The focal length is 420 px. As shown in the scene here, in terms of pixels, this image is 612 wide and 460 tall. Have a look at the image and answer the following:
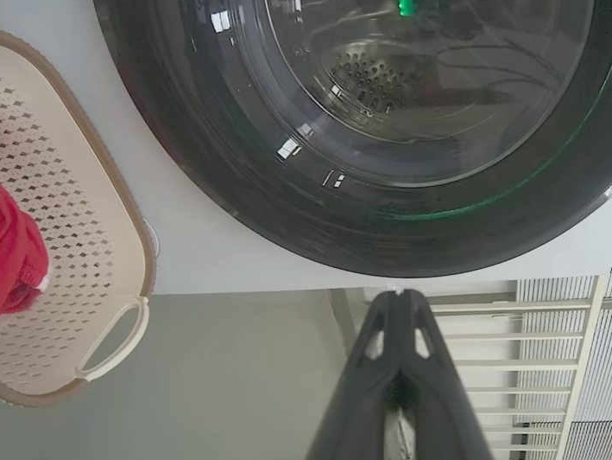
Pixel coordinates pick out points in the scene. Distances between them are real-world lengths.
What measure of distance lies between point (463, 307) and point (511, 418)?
2.917 feet

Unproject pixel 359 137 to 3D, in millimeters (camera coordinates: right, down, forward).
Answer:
(57, -96, 451)

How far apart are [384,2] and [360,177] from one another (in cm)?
16.4

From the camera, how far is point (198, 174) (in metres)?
0.44

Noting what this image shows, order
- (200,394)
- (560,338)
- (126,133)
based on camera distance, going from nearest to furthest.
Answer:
(126,133)
(200,394)
(560,338)

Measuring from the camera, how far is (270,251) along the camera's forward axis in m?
0.54

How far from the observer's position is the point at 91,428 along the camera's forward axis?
0.61m

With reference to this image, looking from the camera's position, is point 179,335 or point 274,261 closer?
point 274,261

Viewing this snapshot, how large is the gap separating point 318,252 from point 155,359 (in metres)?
0.43

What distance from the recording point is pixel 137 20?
1.252 feet

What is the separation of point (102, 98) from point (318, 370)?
1.23 meters

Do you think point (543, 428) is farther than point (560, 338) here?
Yes

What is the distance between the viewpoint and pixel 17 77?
0.45 metres

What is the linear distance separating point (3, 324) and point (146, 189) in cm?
19.8

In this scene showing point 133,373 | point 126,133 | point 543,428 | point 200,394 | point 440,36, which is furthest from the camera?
point 543,428

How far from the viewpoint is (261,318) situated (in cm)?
113.6

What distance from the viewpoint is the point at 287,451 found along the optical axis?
1186 mm

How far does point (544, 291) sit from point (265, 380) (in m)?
1.23

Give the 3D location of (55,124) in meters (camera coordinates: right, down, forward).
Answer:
(-0.243, -0.102, 0.478)

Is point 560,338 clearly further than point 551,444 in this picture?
No

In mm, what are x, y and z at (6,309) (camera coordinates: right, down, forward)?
(-306, 83, 493)

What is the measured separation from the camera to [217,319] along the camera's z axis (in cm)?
93.5

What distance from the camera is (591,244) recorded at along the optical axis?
0.43 metres
